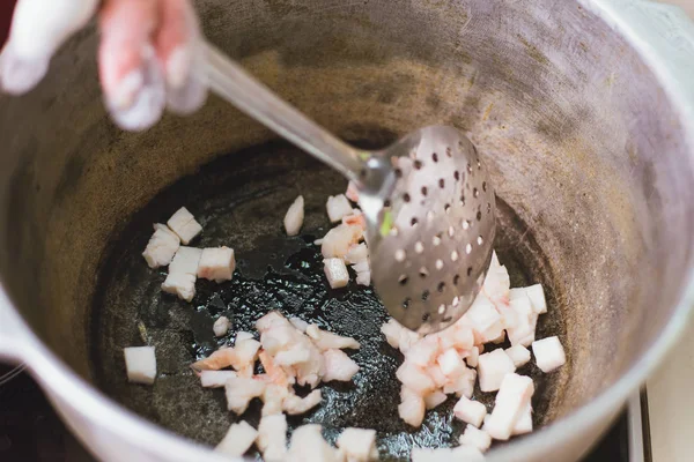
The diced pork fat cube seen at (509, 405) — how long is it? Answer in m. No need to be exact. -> My estimate is 0.03 m.
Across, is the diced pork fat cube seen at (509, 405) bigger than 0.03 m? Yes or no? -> no
